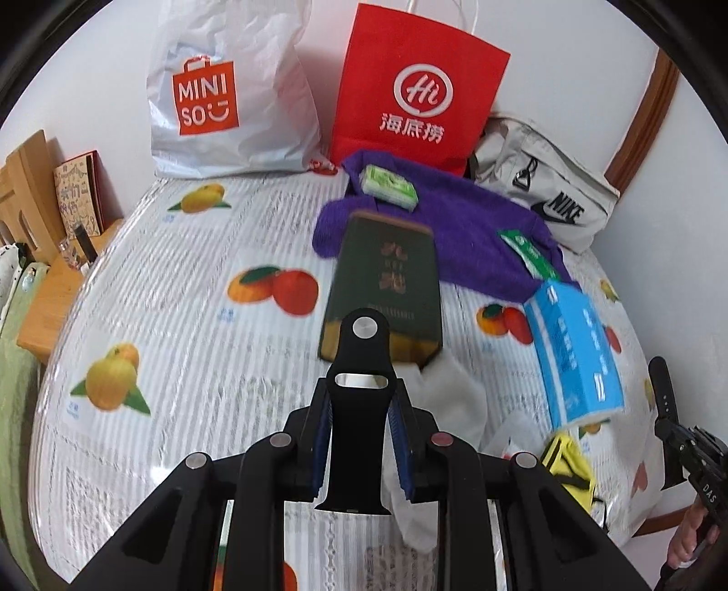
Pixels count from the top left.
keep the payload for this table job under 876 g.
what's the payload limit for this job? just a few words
under 876 g
Which is at less depth: the spot @ (360, 437) or the Miniso plastic bag @ (219, 100)? Tell me briefly.
The spot @ (360, 437), it seems.
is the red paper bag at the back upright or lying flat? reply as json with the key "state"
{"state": "upright"}
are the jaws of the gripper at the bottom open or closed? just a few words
open, jaws apart
depth of point (472, 413)
Tell me briefly.
Around 194 millimetres.
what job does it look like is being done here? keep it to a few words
probably sorting items on a table
